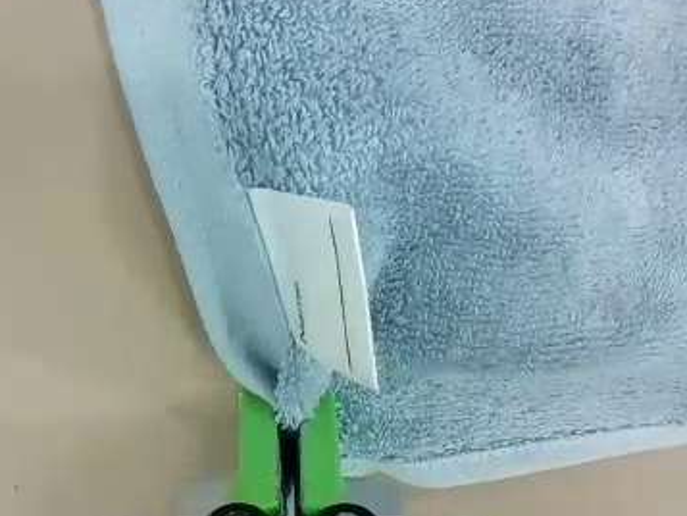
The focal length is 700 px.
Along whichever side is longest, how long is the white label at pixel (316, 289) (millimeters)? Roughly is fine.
39 mm
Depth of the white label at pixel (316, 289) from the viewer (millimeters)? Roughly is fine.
134 mm
